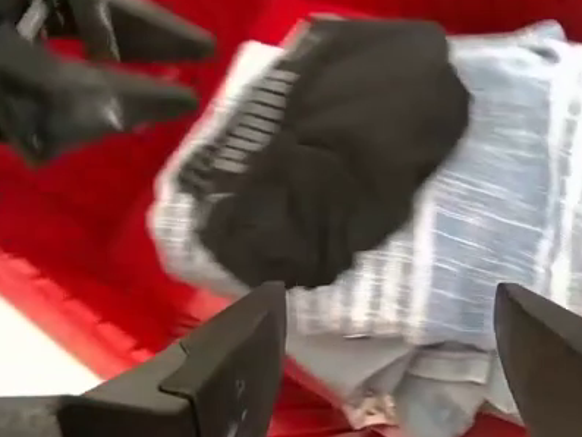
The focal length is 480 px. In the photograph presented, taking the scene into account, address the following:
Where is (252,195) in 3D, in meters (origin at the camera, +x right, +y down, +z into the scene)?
(-0.020, -0.012, 0.264)

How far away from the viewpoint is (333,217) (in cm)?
25.2

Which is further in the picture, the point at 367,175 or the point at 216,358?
the point at 367,175

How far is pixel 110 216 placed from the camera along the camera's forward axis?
18.97 inches

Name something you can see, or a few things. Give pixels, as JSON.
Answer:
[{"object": "blue-white striped shirt", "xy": [519, 178]}]

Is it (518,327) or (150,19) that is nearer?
(518,327)

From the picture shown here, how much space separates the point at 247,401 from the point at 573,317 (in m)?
0.059

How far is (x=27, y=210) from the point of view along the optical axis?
418 mm

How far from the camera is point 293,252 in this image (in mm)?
255

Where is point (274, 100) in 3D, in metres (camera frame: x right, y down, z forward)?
(-0.009, -0.071, 0.288)

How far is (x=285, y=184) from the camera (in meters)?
0.260

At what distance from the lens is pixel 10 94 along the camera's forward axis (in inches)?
8.17

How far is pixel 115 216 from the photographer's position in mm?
486

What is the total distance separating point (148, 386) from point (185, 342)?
0.043ft

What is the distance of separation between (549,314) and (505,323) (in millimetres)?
13

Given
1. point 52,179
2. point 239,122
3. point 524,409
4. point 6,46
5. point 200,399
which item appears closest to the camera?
point 200,399

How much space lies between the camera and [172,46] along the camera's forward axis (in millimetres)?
263

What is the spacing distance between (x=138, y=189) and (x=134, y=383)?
45.2 centimetres
